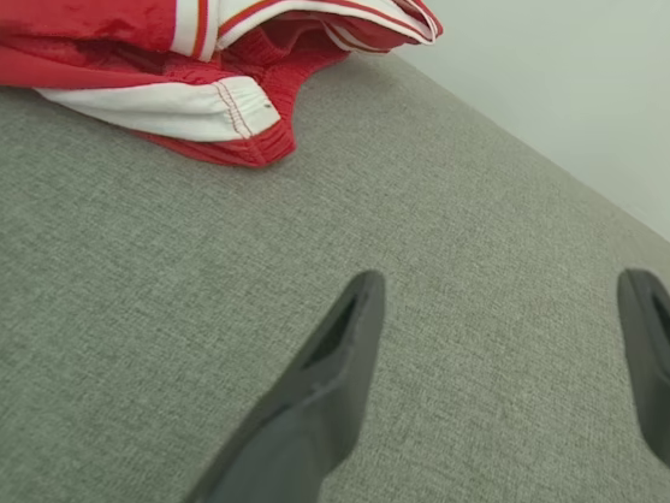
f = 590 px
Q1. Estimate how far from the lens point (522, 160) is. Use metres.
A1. 0.39

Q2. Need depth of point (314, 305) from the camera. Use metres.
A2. 0.22

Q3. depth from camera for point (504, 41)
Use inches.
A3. 22

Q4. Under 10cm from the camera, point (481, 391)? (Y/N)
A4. N

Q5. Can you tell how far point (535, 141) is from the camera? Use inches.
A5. 23

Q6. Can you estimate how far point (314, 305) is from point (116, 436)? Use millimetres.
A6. 76

